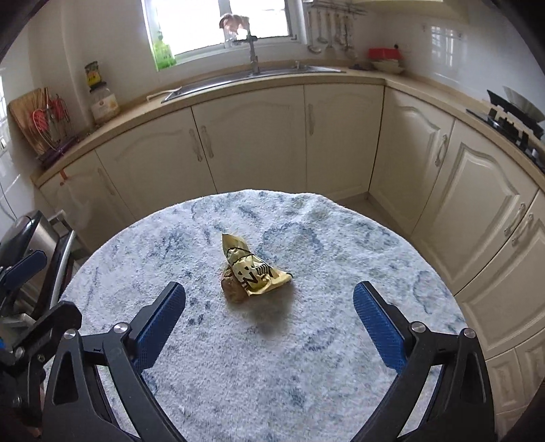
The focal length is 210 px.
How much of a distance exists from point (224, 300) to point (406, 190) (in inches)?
40.23

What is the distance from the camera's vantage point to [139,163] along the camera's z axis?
27.89 inches

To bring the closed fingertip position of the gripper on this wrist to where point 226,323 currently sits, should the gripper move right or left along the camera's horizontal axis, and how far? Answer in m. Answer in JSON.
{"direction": "left", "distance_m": 0.040}

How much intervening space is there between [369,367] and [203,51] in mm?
1504

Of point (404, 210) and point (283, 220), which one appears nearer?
point (283, 220)

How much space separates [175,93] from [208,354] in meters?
1.001

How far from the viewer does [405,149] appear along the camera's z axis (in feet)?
2.561

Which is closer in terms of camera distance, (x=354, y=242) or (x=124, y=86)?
(x=354, y=242)

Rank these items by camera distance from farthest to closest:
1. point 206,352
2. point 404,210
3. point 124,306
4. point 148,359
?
point 404,210 → point 124,306 → point 206,352 → point 148,359

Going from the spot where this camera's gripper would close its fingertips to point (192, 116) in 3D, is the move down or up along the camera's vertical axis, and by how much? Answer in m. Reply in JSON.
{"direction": "up", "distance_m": 0.422}

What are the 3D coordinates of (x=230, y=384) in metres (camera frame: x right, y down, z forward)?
(-0.032, 0.138, 0.138)

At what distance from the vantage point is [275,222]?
260 mm

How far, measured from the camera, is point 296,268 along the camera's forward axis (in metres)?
0.212

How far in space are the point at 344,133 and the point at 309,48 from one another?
713 millimetres

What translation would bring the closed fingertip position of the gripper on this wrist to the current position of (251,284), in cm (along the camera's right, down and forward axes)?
(-1.5, 1.7, 5.0)

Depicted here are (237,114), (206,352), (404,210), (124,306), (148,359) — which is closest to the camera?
(148,359)

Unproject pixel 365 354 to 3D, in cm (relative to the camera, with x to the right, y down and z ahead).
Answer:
(8.5, 11.3, 14.1)

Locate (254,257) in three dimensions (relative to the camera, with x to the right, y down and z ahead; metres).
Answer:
(-0.013, 0.033, 0.203)

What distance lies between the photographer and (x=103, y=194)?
0.730 meters

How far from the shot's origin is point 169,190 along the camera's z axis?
0.837m

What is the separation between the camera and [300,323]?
0.172 m

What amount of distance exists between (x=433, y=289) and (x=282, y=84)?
2.530 ft

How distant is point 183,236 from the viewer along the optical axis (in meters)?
0.264

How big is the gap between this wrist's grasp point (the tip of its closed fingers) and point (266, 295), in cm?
7.5

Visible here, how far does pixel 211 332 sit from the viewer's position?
6.86 inches

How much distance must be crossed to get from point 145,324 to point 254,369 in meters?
0.119

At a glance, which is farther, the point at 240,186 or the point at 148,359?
the point at 240,186
